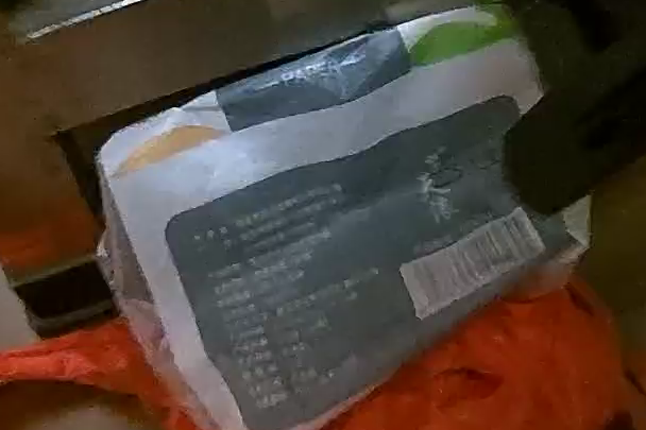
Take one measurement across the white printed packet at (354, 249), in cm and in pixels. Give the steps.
True span ~ 7.0 cm
Opposite edges: (276, 67), (405, 366)
Span in the image = sqrt((405 - 276)**2 + (366 - 67)**2) = 326 px
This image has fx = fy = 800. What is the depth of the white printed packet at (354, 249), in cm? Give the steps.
Distance = focal length * true span / span in the image = 800 * 7.0 / 326 = 17.2 cm
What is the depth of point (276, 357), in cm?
16.9
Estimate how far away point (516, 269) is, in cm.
17.2
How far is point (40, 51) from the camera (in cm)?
13.4
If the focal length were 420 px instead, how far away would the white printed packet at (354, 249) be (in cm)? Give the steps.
Distance = focal length * true span / span in the image = 420 * 7.0 / 326 = 9.0 cm
